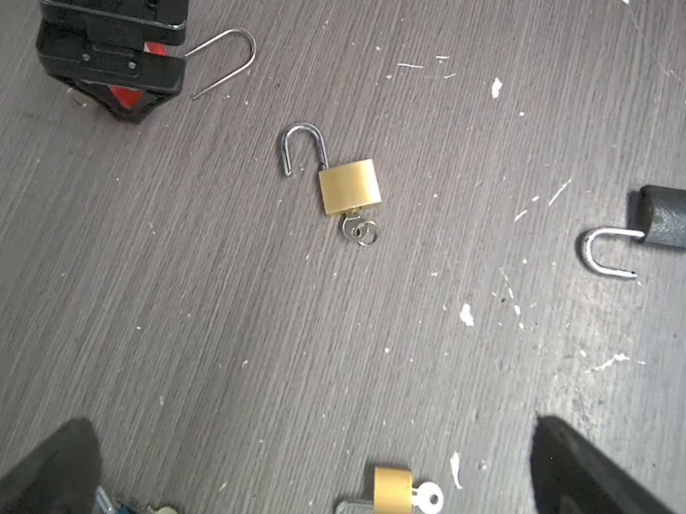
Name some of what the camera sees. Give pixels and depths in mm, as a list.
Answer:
- small brass padlock (394, 492): 251 mm

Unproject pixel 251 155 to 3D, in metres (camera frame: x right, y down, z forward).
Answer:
(-0.061, -0.065, 0.288)

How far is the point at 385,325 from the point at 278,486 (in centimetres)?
10.2

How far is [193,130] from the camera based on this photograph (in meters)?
0.292

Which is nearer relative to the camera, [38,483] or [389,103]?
[38,483]

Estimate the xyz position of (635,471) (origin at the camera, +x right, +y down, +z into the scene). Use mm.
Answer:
(149, 101, 259)

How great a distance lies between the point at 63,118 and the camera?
0.298 metres

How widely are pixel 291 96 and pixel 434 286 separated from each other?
0.149 metres

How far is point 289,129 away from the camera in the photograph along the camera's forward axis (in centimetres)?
28.6

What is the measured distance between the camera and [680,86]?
0.283m

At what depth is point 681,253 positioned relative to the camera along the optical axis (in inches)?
10.67

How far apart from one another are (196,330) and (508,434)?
0.185 metres

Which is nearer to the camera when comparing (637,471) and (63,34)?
(63,34)

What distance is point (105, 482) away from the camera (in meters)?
0.267

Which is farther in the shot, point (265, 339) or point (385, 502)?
point (265, 339)

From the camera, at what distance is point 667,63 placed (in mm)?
285

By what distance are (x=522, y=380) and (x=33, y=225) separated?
0.322m

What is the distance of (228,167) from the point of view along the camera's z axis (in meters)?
0.288
